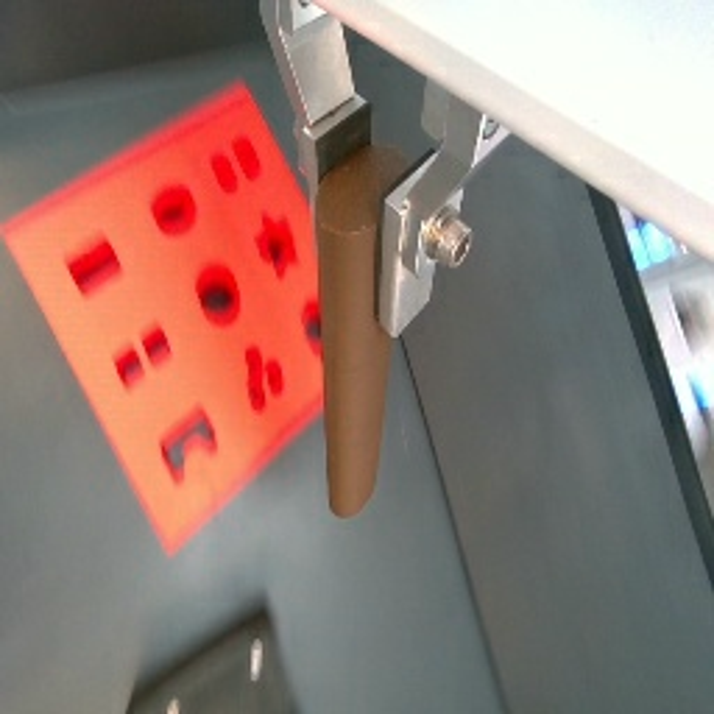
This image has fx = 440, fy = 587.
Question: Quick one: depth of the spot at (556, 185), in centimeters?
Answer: 40.2 centimeters.

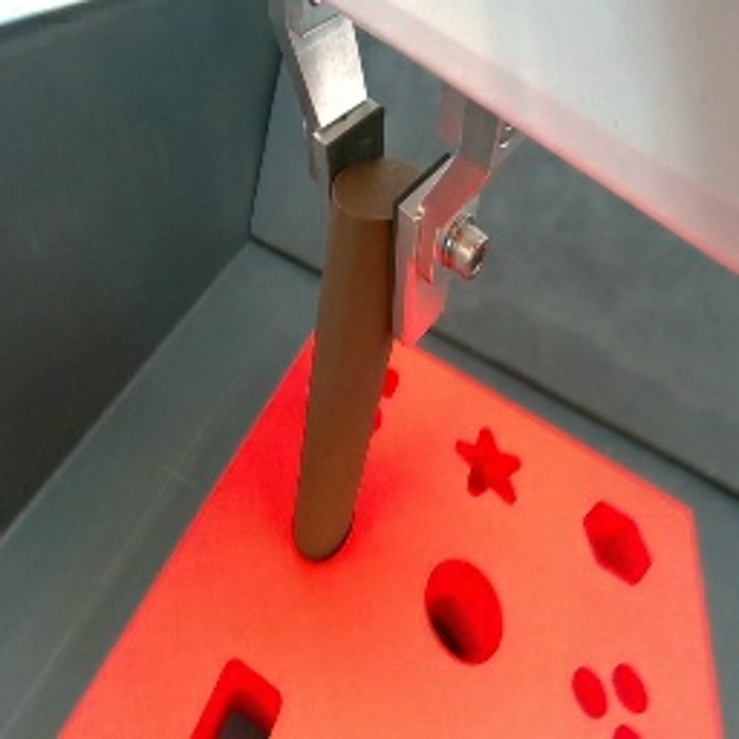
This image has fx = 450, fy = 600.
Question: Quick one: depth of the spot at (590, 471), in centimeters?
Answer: 25.2 centimeters.

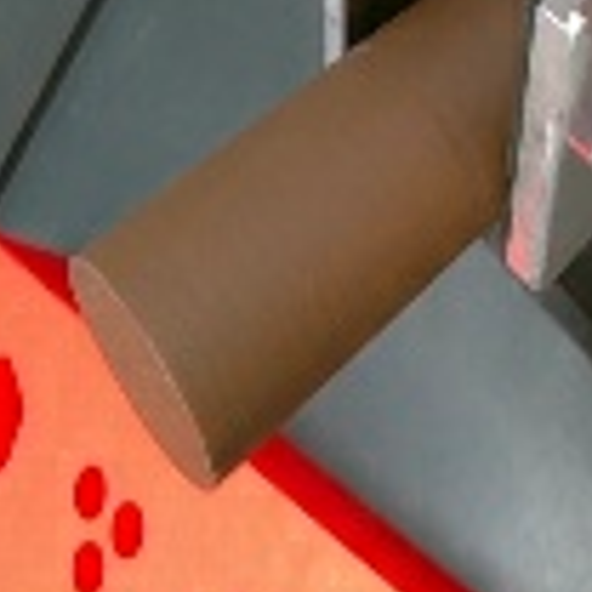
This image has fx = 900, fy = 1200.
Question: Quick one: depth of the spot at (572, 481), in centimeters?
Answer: 28.5 centimeters.

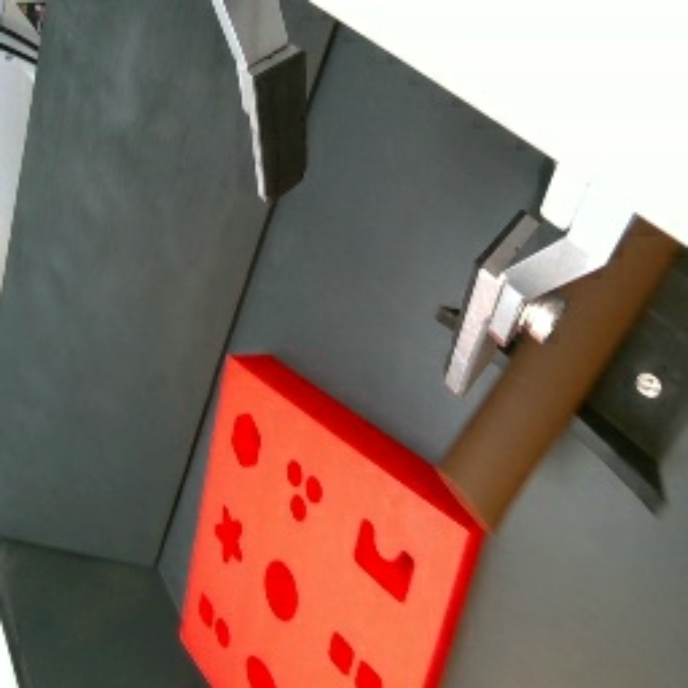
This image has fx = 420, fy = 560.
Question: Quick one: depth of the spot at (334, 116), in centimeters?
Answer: 36.4 centimeters.

